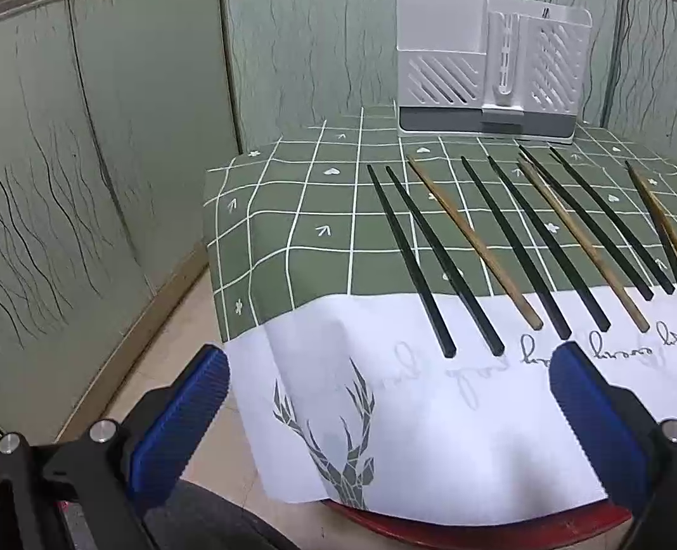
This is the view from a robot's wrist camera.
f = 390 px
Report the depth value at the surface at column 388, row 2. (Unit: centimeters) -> 66.0 centimeters
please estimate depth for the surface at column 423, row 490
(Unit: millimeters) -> 189 millimeters
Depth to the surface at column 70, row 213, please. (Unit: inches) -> 21.4 inches
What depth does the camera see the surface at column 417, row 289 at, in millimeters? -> 256 millimeters
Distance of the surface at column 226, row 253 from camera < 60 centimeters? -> yes
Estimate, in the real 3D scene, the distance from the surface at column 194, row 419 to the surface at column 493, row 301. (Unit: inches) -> 8.2 inches
